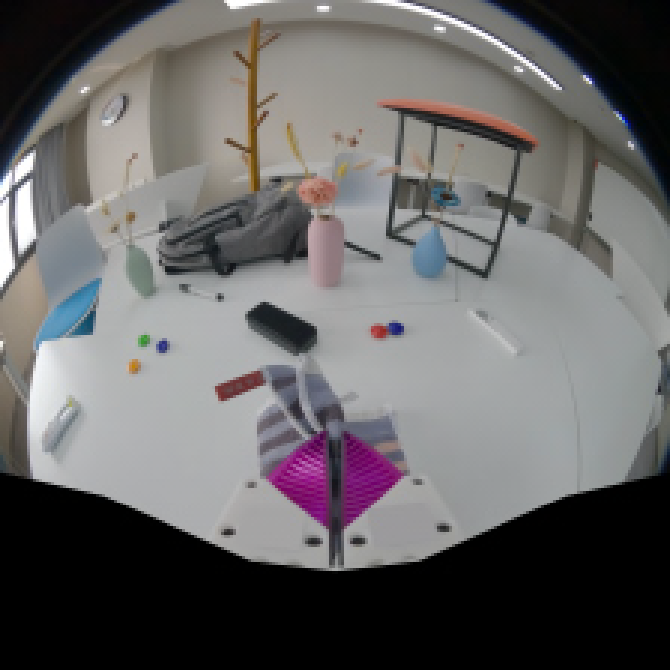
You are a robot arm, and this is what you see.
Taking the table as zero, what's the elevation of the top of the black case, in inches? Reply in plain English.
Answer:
Its top is 1.3 inches up.
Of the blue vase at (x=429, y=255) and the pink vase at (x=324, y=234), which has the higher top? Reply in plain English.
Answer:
The pink vase is taller.
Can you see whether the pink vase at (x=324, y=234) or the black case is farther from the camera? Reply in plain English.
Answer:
Looks like the pink vase.
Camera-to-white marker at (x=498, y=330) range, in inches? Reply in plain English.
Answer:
Maybe 18.3 inches.
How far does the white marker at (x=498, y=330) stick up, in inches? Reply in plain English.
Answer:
Its top is 0.6 inches up.
